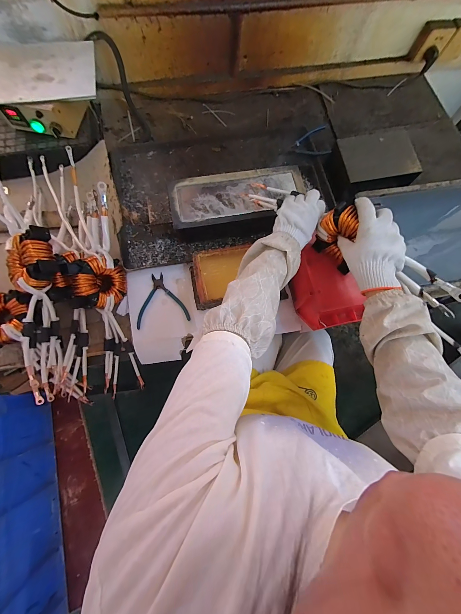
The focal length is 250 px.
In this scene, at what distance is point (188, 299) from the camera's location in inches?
24.61

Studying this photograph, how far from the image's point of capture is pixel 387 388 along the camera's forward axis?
14.36 inches

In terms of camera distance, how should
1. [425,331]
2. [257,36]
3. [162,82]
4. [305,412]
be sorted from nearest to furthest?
1. [425,331]
2. [305,412]
3. [257,36]
4. [162,82]

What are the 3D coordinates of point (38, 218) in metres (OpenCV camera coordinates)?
(-0.519, -0.240, 0.663)

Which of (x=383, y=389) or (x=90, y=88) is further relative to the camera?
(x=90, y=88)

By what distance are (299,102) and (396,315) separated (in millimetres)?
834

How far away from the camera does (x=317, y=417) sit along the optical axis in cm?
54.8

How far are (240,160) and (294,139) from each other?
0.183 m

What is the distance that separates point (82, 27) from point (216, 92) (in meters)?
0.394

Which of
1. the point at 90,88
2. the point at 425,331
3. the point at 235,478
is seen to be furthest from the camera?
the point at 90,88

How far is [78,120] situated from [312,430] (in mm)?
940

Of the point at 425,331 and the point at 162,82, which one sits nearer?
the point at 425,331

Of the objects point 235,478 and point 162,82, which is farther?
point 162,82

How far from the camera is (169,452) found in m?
0.187

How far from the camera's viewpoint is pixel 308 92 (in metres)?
0.838

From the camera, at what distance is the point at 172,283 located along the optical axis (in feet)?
2.073

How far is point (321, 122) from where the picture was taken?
82.2 cm

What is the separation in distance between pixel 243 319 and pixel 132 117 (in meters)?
0.838

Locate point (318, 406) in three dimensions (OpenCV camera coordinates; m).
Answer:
(0.198, 0.224, 0.551)

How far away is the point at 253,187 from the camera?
0.620 m

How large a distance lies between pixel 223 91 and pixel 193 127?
0.663ft

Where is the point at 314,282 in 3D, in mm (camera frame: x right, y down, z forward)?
(179, -53, 523)

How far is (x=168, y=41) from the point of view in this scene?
708 mm
